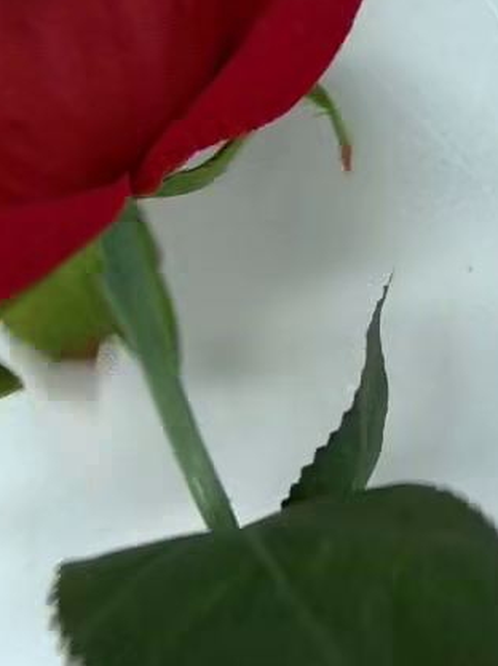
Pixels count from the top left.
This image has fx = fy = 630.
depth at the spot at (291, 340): 6 in
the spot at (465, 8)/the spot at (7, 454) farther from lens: the spot at (7, 454)
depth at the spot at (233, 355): 6 in
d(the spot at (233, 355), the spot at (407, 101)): 3 in
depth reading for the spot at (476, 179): 5 in
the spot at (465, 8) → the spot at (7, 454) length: 6 in
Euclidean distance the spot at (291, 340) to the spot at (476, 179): 2 in
